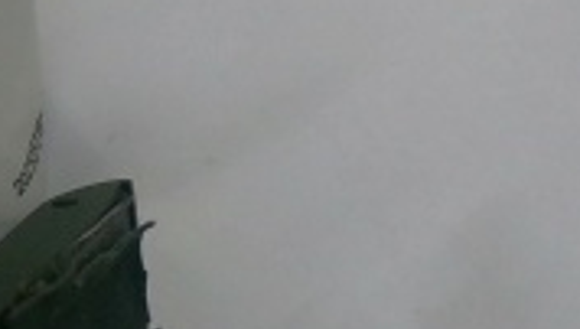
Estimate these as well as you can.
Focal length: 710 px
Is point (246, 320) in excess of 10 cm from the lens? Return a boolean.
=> true
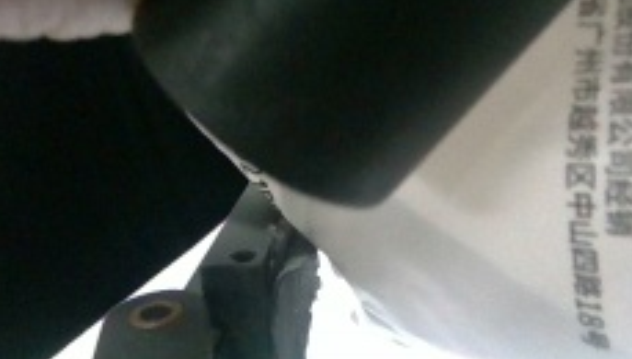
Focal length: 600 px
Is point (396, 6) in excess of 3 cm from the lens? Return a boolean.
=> true
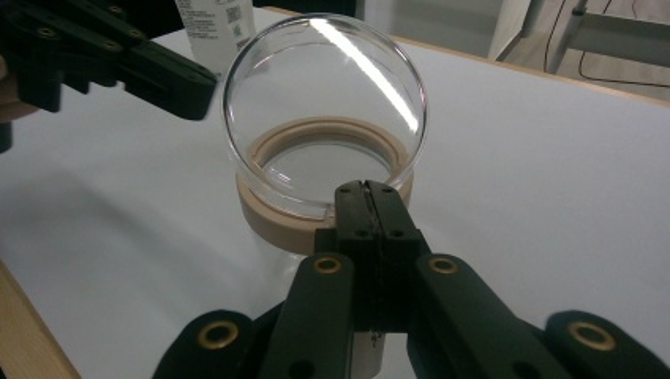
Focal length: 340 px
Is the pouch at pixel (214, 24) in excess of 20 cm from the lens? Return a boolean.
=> true
